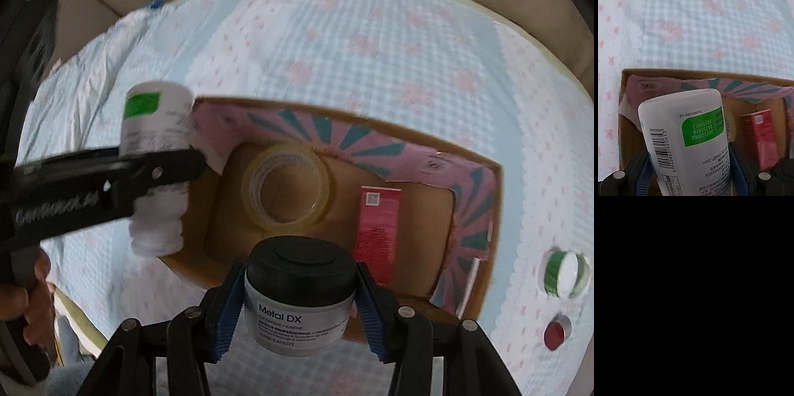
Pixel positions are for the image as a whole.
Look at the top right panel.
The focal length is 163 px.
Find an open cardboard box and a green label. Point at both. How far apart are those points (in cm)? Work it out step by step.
Open cardboard box: at (625, 127), depth ≈ 15.8 cm
Green label: at (703, 128), depth ≈ 8.3 cm
Gap across the image ≈ 7.6 cm
Depth gap = 15.8 - 8.3 = 7.5 cm
Total distance = sqrt(gap across the image^2 + depth gap^2) = sqrt(7.6^2 + 7.5^2) = 10.7 cm
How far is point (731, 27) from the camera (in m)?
0.314
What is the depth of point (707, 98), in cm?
8.5
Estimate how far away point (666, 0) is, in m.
0.286
